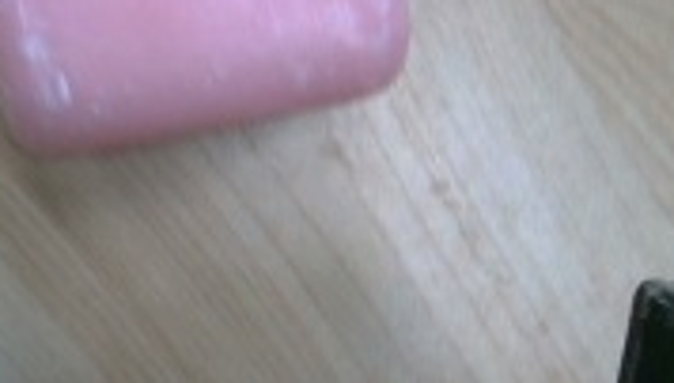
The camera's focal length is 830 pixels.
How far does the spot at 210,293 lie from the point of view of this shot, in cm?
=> Roughly 13 cm.
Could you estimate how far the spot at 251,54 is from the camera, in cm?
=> Roughly 10 cm.
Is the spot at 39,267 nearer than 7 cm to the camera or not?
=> No.
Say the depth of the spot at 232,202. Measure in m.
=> Roughly 0.13 m.
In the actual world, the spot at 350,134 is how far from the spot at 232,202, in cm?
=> Roughly 2 cm.
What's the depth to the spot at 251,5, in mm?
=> Roughly 99 mm.
